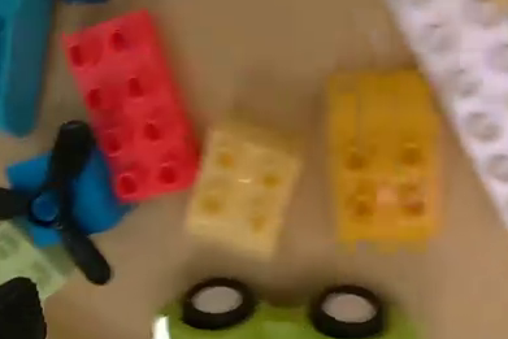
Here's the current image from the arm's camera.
### Which side of centre would the yellow-orange block near (385, 157) appear on in a copy of this photo wrongly mirrored left-to-right once, right or left?
left

### To crop this photo so the yellow-orange block near (385, 157) stays in but the pale yellow block near (244, 187) is cut off, which side should I trim from, left or right?
left

